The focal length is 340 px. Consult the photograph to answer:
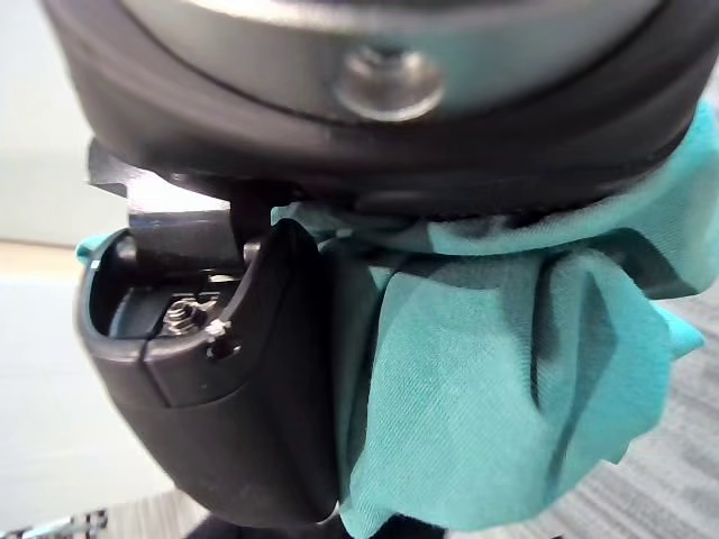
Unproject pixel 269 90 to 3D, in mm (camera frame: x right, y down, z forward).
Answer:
(-13, -25, 46)

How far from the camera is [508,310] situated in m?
0.065

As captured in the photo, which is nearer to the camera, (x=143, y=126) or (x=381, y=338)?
(x=143, y=126)

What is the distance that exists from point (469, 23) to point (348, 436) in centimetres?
7.6

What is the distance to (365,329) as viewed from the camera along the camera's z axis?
0.244ft

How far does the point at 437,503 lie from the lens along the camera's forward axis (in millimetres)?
71

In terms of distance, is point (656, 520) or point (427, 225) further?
point (656, 520)

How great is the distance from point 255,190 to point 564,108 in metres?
0.051

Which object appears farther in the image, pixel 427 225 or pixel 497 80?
pixel 427 225

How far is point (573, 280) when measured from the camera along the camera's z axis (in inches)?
2.51

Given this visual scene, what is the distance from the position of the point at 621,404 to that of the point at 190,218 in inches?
3.46

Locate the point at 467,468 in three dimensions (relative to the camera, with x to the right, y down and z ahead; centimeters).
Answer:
(2.0, 3.9, 6.8)

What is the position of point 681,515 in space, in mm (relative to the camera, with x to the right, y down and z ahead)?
(486, 374, 505)

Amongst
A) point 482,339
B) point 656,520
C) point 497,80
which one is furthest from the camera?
point 656,520

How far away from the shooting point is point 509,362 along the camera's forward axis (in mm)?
65

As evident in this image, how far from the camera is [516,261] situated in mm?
66

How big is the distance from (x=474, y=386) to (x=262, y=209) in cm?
5.3

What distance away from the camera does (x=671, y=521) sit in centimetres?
51.4

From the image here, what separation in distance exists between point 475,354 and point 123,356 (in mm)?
60

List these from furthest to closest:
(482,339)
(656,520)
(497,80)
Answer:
1. (656,520)
2. (482,339)
3. (497,80)

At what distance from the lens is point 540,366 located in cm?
6.5

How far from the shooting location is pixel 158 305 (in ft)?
0.197

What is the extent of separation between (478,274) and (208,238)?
0.170 feet
